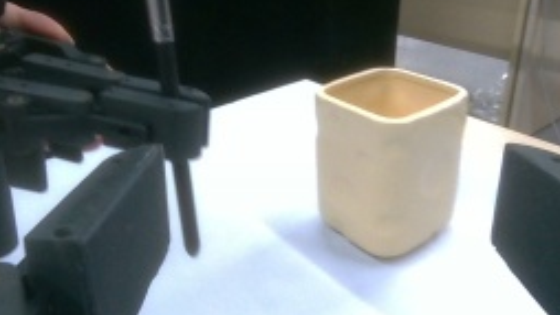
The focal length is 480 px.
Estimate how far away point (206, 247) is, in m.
0.362
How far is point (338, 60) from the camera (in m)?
1.315
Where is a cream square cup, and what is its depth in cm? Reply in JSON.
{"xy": [391, 201], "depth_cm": 31.0}
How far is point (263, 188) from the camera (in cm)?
43.1
